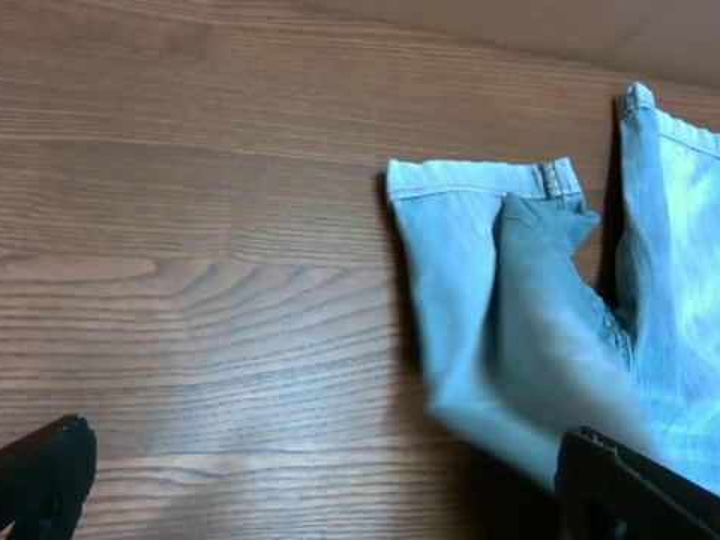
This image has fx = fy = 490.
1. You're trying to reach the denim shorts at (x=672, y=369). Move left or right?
I'm going with right.
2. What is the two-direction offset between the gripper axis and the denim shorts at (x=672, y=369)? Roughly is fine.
It's 27cm right and 17cm down.
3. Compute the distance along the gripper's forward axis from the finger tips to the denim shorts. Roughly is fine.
It's 24cm.
